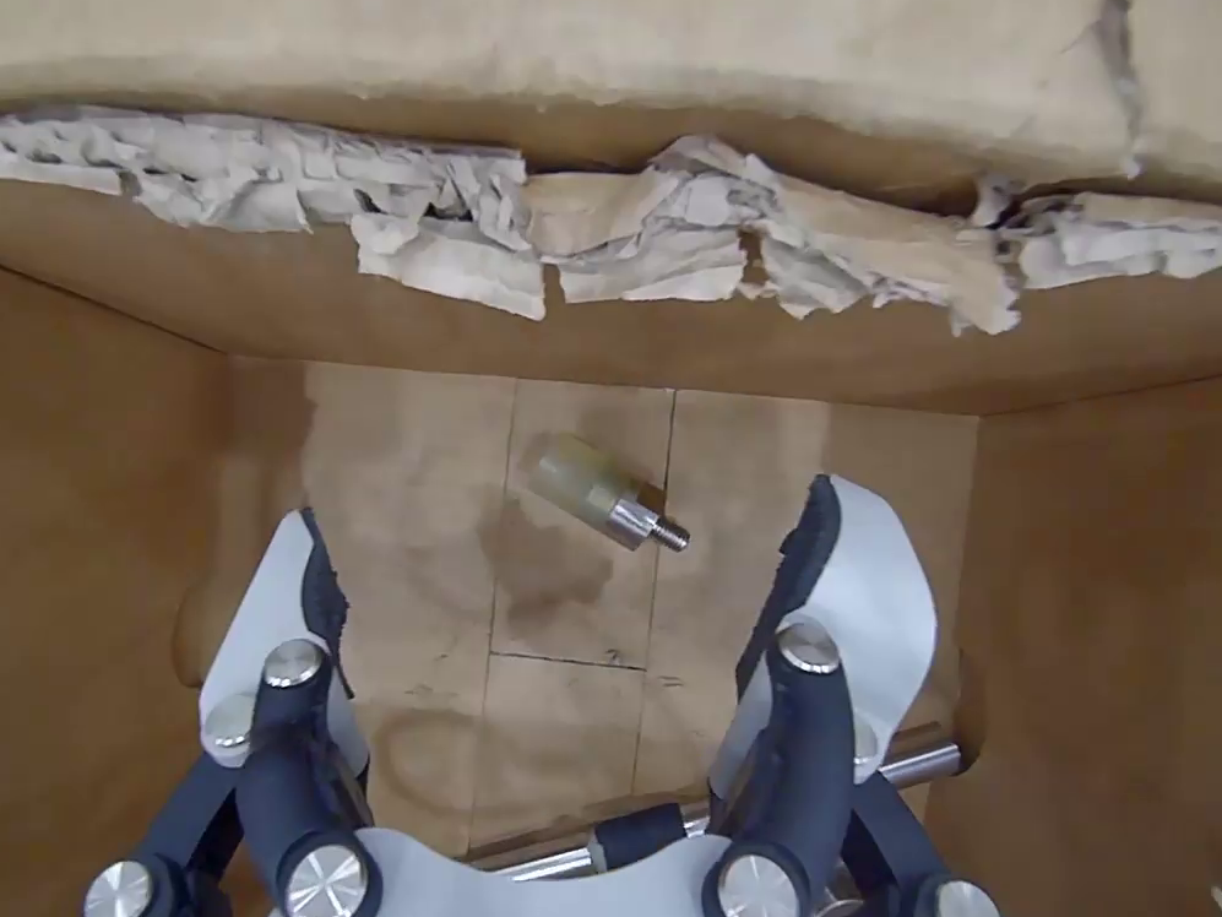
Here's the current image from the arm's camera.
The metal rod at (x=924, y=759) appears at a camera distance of 21 centimeters.
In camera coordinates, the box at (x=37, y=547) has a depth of 15 centimeters.
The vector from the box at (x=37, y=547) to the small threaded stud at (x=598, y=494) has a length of 16 centimeters.
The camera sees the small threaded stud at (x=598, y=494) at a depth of 21 centimeters.
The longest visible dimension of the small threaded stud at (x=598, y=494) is 7 centimeters.
